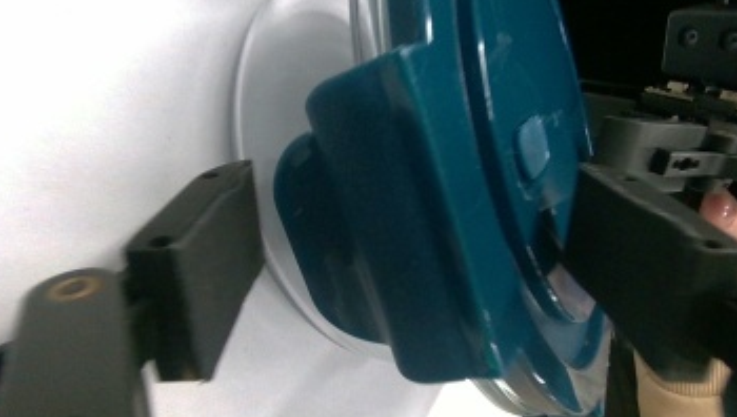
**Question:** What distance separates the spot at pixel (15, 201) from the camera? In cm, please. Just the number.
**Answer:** 7.9

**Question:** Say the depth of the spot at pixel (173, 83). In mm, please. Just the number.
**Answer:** 108

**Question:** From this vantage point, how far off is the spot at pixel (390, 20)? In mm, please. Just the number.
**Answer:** 64

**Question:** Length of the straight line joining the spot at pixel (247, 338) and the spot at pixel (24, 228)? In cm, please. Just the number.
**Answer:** 5.3

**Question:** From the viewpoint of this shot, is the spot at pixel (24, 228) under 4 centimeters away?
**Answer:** no

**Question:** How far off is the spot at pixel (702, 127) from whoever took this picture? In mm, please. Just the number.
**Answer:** 141

